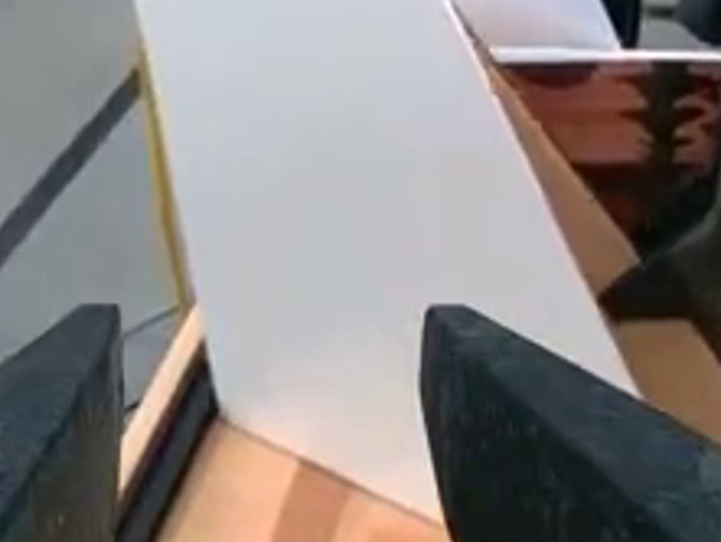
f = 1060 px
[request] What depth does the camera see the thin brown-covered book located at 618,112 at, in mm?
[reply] about 380 millimetres
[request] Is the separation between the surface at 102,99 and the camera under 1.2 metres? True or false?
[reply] false
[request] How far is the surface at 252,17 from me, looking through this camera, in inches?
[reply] about 16 inches
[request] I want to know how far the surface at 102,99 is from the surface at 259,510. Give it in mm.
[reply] about 2080 millimetres
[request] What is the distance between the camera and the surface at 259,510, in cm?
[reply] about 53 centimetres
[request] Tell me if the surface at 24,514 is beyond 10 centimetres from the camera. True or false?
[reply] false
